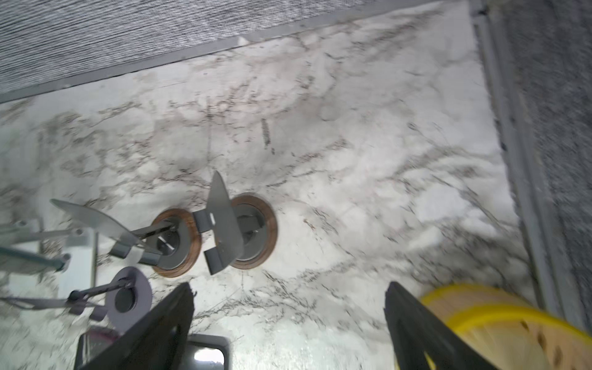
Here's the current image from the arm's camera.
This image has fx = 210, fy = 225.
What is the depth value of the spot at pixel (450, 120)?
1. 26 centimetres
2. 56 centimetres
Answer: 1
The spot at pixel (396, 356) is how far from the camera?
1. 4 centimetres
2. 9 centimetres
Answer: 2
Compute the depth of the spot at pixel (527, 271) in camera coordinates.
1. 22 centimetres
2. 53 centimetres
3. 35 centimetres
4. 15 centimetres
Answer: 1
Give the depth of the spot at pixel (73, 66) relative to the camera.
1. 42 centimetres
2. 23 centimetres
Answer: 1
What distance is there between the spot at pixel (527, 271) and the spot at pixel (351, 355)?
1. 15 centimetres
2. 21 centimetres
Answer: 2
